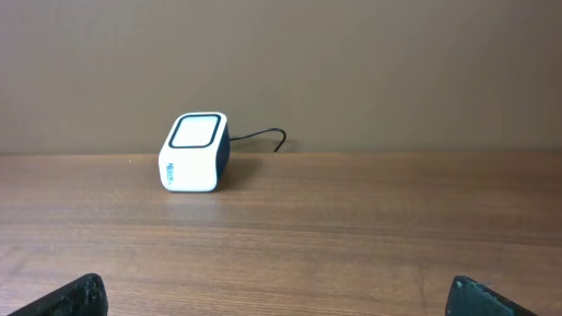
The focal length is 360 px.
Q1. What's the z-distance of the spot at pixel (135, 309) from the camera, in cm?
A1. 33.1 centimetres

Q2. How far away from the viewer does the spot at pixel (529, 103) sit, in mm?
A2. 565 millimetres

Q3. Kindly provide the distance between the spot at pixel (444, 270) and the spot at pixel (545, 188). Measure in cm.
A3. 23.8 centimetres

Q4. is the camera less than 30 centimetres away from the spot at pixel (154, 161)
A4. no

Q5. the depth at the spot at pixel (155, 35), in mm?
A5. 606 millimetres

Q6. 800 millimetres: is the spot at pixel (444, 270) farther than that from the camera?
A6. no

